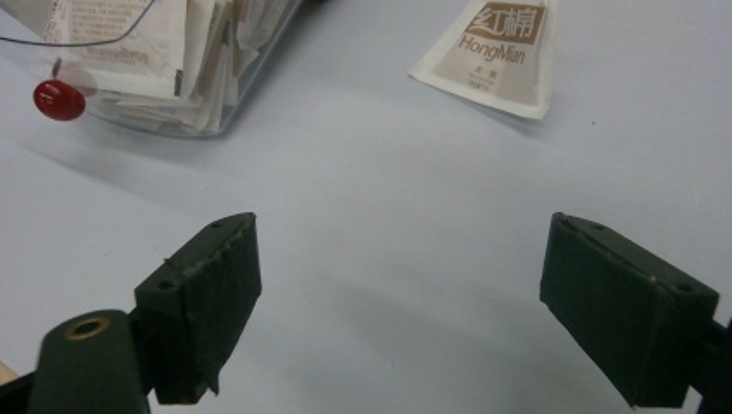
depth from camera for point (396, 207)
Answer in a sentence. The estimated depth of point (396, 207) from the camera is 5.7 in.
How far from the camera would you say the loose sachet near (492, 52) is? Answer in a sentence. The loose sachet near (492, 52) lies at roughly 6.4 in from the camera.
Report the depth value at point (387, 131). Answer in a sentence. The depth of point (387, 131) is 6.5 in.
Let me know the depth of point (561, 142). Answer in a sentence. The z-distance from the camera to point (561, 142) is 5.9 in.
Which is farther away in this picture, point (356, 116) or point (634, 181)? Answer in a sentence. Comparing how far point (356, 116) and point (634, 181) are from the camera, the farther is point (356, 116).
